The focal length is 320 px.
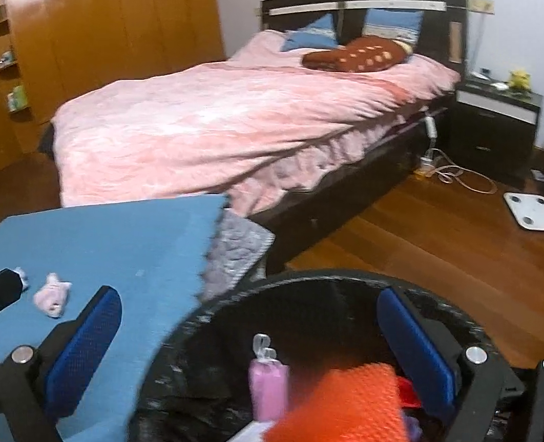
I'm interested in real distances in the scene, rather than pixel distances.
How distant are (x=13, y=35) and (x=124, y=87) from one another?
1.73 m

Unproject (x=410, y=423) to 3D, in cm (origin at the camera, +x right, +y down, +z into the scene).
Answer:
(15.0, 21.7, 26.1)

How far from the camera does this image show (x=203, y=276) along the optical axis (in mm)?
410

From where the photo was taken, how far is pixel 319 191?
104.0cm

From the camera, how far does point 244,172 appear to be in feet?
2.73

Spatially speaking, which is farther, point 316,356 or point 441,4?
point 441,4

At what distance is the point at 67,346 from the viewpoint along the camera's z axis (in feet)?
0.23

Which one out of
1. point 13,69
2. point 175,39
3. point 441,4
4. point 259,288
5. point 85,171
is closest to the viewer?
point 259,288

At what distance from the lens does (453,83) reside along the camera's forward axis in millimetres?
1445

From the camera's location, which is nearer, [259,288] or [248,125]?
[259,288]

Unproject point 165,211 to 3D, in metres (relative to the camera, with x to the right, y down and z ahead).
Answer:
(-0.185, -0.015, 0.524)

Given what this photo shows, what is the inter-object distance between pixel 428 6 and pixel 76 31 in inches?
117.84

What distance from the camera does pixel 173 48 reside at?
2.92 meters

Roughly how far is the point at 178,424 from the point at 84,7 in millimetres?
3369

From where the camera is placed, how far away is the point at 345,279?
1.136 ft

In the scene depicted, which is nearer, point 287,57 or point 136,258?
point 136,258

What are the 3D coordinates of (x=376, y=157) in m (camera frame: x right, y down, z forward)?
(0.425, -0.251, 1.203)

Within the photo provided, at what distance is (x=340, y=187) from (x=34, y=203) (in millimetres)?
2077

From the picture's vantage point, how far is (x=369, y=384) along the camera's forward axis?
0.29m

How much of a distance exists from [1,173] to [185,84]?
106.95 inches

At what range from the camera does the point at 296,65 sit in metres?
1.62

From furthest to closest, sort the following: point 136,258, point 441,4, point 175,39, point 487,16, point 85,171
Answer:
point 175,39
point 441,4
point 487,16
point 85,171
point 136,258

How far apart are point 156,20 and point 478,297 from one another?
350.2cm
